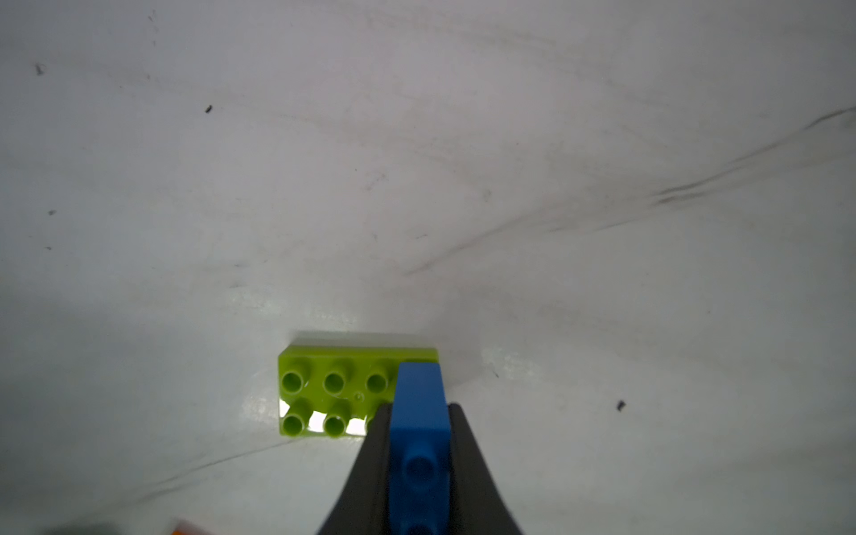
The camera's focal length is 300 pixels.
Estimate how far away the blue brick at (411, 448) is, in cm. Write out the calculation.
Actual size ≈ 1.4 cm
Endpoints: (390, 448), (449, 449)
Size in the image = √((449 − 390)² + (449 − 448)²) = 59 px
Depth = focal length × actual size ÷ size in the image = 300 × 1.4 ÷ 59 = 7.1 cm
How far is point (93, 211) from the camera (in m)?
0.120
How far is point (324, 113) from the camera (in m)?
0.117
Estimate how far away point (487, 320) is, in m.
0.125
